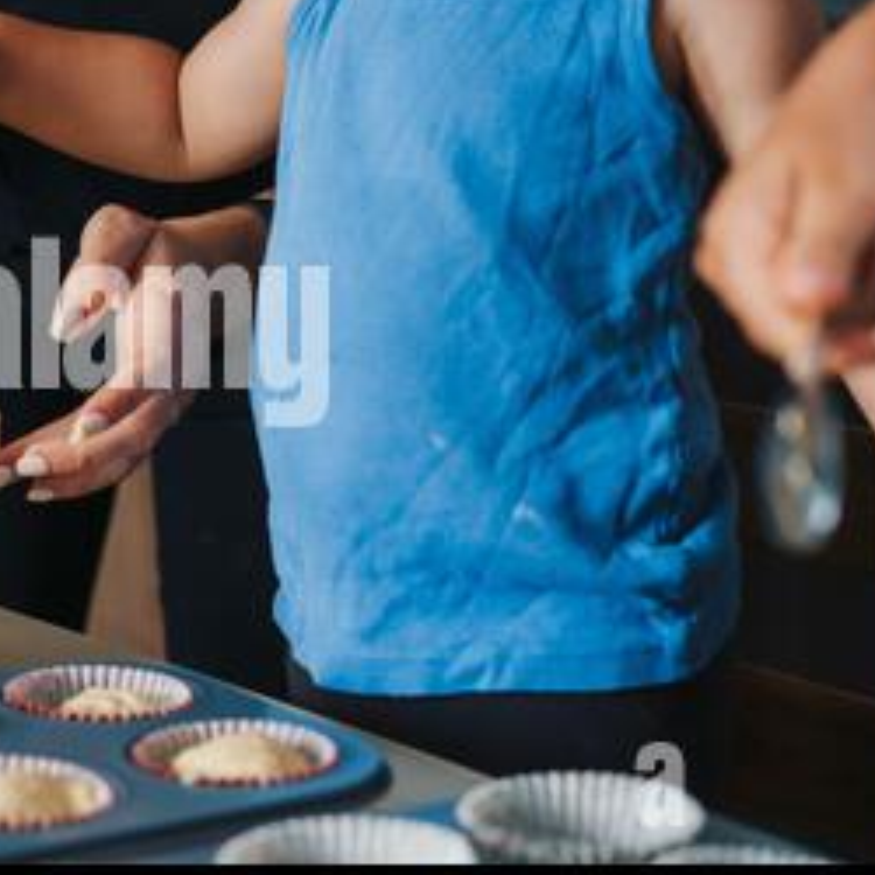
The longest measurement of the paper cupcake liner seen at [348, 841] is around 0.075 metres.
